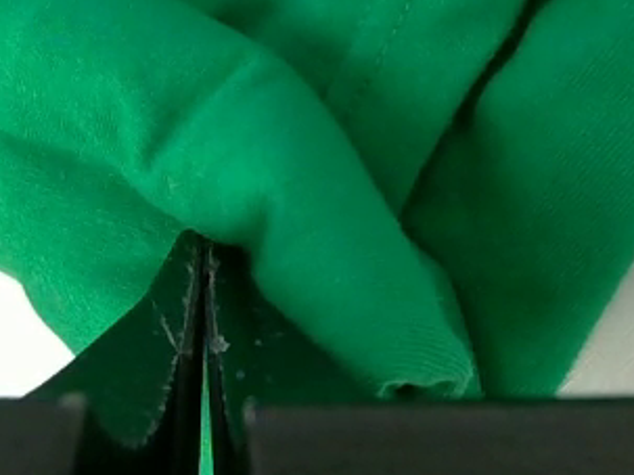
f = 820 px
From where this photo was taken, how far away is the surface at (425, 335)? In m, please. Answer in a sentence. Its depth is about 0.112m.
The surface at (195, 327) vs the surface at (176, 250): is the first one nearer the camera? yes
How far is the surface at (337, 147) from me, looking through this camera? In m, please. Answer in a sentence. It's roughly 0.126m from the lens.
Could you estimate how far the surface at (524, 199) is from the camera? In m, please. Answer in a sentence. The surface at (524, 199) sits about 0.123m away.
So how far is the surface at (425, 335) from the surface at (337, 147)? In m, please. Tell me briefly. ~0.032m
